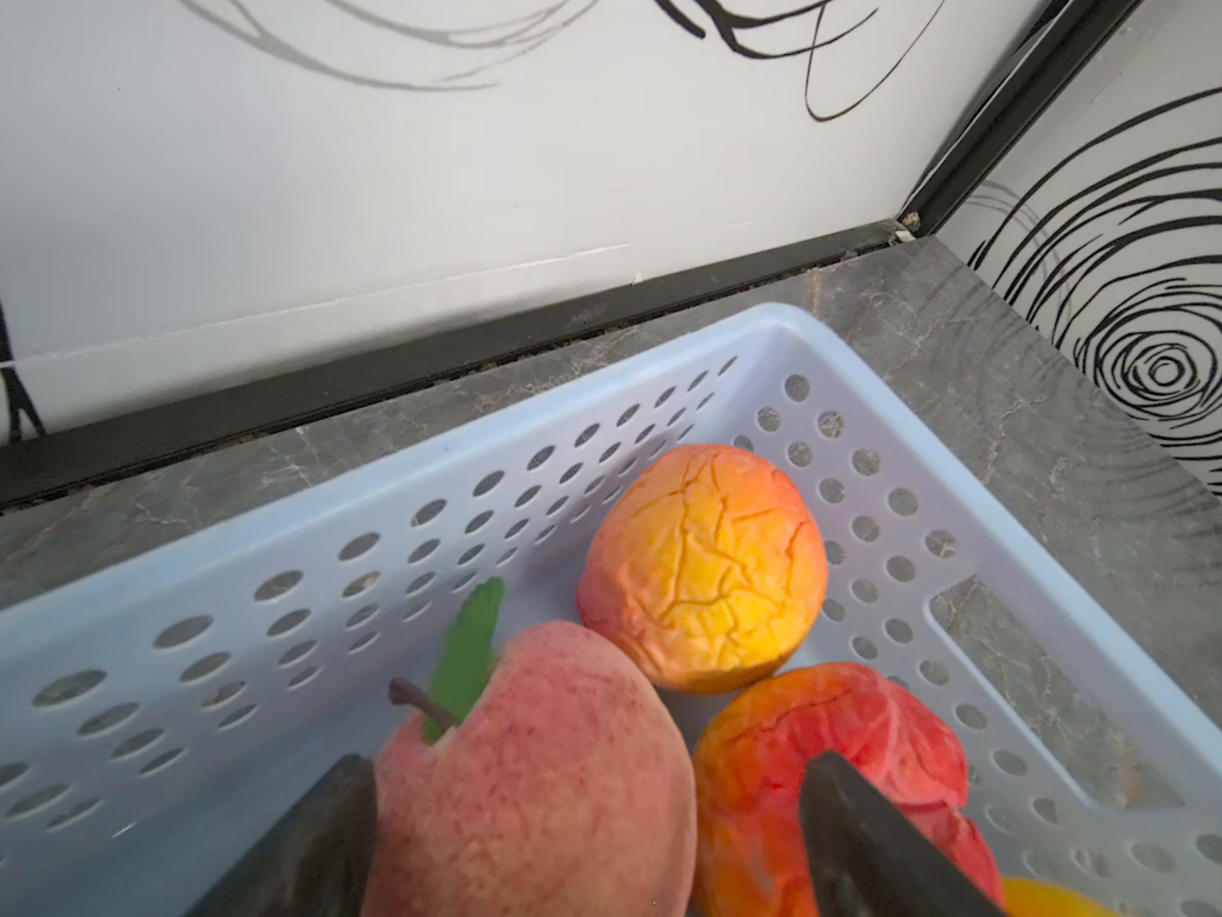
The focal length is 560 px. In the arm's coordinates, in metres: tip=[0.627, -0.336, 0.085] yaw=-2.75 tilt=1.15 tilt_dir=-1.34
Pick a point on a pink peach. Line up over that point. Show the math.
Pink peach: pixel (536, 821)
Going straight down, the gripper lands at: (567, 787)
Gap right in the picture ≈ -0.005 m
Gap up in the picture ≈ -0.005 m
Picture right, in the arm's axes = (cos(yaw), sin(yaw)) = (cos(-2.75), sin(-2.75)) = (-0.924, -0.382)
Picture up, in the arm's axes = (-sin(yaw), cos(yaw)) = (0.382, -0.924)
Move = gap right × picture right + gap up × picture up = -0.005 × (-0.924, -0.382) + (-0.005) × (0.382, -0.924) = (0.003, 0.007) m
New position = tip + move = (0.627, -0.336) + (0.003, 0.007) = (0.630, -0.329) m
Distance to move = √(0.003² + 0.007²) = 0.008 m
Lined up before the move (within 0.02 m)? 0.008 < 0.02, so yes
